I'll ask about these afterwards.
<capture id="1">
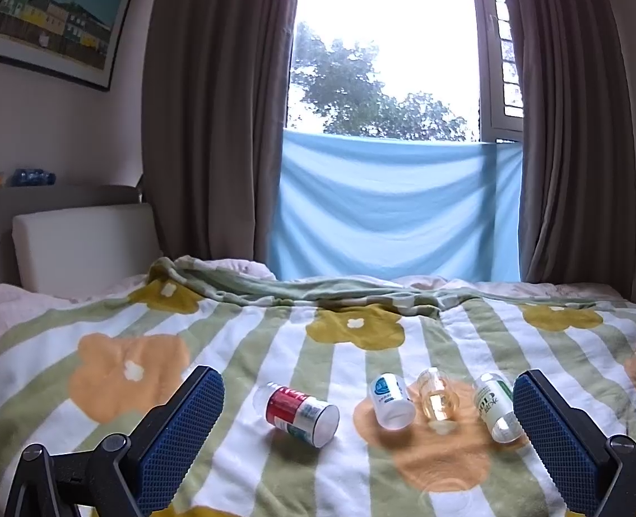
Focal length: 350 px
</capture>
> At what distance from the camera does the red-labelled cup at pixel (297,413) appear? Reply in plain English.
Depth: 44.3 centimetres.
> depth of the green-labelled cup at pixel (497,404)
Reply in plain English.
Roughly 41.0 centimetres from the viewpoint.
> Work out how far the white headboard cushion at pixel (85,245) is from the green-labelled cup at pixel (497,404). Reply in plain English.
Best guess: 112.2 centimetres.
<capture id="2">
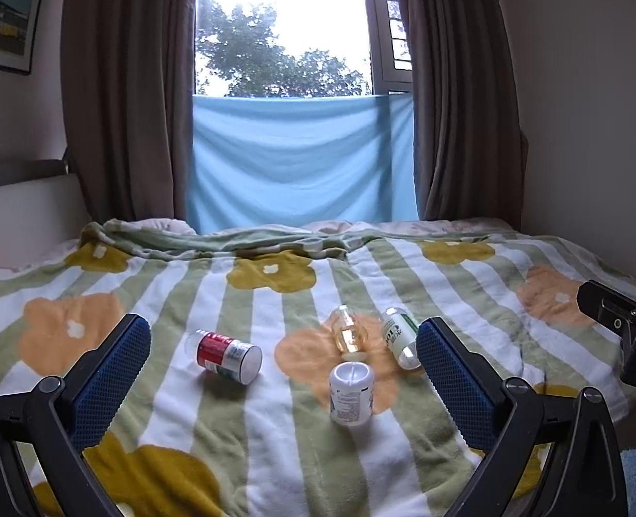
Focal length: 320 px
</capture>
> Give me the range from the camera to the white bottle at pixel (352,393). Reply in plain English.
Somewhere near 38.3 centimetres.
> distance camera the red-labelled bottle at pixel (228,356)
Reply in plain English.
About 46.3 centimetres from the camera.
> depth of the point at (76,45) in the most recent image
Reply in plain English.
Somewhere near 84.3 centimetres.
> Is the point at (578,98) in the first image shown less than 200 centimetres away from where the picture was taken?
Yes
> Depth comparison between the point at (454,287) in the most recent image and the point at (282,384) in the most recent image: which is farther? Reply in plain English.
The point at (454,287) in the most recent image, by depth.
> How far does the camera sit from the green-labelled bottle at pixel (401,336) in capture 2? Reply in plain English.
50.1 centimetres or so.
